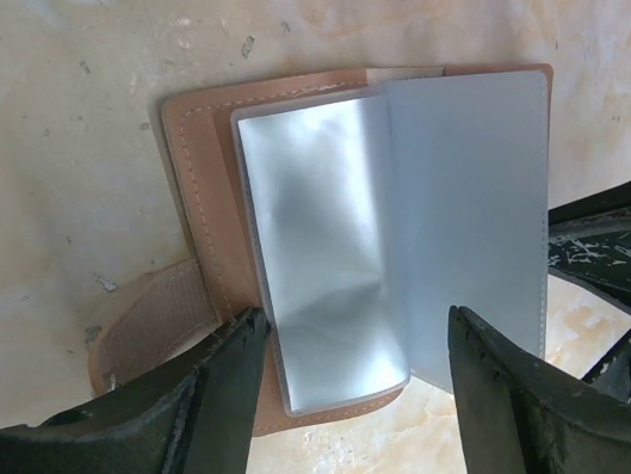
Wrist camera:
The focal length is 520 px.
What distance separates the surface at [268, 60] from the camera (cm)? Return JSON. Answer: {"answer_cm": 14.4}
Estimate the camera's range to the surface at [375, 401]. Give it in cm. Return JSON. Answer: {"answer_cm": 17.7}
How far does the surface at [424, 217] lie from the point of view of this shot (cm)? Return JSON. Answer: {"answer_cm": 16.8}
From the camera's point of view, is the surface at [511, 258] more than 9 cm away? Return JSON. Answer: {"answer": true}
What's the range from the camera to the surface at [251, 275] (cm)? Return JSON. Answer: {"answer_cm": 14.9}
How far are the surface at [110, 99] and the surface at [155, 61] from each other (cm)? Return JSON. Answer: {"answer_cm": 1.4}
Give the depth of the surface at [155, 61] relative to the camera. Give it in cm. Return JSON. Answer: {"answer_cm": 12.9}
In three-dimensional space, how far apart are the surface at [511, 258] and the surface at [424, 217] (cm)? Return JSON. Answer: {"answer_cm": 3.1}
